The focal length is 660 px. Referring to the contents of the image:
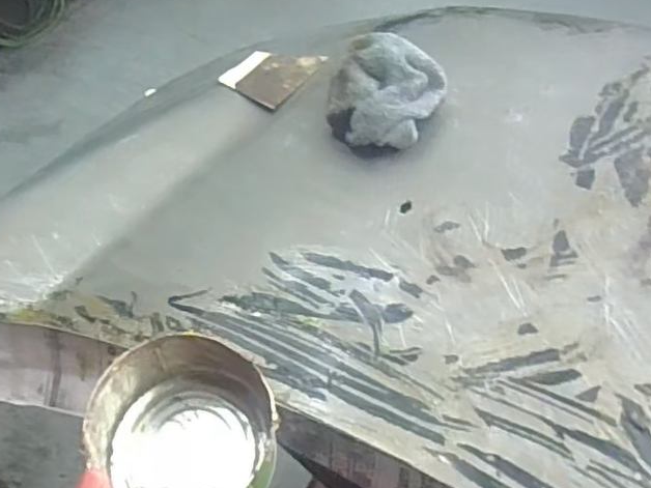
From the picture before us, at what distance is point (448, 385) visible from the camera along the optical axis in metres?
0.545

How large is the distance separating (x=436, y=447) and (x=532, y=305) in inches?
6.07

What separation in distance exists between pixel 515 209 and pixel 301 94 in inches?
12.44

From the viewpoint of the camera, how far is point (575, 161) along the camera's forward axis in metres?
0.686

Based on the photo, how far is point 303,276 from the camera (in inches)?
24.80

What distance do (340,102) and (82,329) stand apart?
1.164 feet

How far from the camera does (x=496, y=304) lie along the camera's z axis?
0.585 metres

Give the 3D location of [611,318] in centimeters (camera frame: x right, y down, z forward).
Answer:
(23.9, 6.2, 56.5)

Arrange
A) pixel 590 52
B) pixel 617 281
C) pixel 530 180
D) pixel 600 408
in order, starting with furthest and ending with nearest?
pixel 590 52 > pixel 530 180 > pixel 617 281 > pixel 600 408

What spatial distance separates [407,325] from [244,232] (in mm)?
200

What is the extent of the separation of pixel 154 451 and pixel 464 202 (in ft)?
1.288

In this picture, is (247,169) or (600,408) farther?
(247,169)

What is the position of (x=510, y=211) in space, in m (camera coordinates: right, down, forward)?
(0.181, -0.032, 0.653)

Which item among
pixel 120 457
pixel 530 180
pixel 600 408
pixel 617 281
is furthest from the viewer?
pixel 530 180

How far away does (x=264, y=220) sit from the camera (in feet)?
2.244

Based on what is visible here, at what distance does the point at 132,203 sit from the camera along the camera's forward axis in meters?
0.718

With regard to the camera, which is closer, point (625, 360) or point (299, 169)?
point (625, 360)

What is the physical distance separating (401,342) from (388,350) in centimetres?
1.4

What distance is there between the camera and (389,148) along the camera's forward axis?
0.725 m

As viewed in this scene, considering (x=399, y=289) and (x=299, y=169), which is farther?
(x=299, y=169)

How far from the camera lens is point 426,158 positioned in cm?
70.9

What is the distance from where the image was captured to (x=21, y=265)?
672mm

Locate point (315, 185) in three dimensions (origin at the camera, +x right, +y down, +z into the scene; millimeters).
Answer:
(-11, -63, 709)
